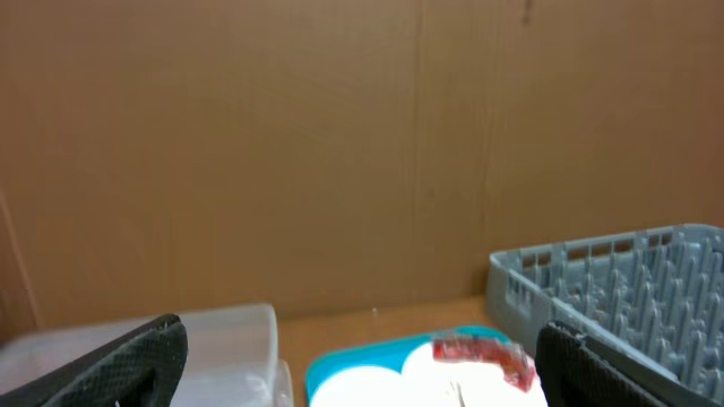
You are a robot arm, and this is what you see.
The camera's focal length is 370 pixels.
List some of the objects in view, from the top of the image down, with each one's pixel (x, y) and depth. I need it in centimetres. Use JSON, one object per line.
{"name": "gray plastic basket", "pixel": [655, 296], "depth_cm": 65.9}
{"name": "blue tray", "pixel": [393, 355], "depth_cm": 54.7}
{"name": "clear plastic bin", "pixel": [232, 360], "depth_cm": 50.4}
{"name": "red translucent packet", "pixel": [519, 372], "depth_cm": 47.4}
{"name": "white plate", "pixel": [480, 383], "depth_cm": 48.2}

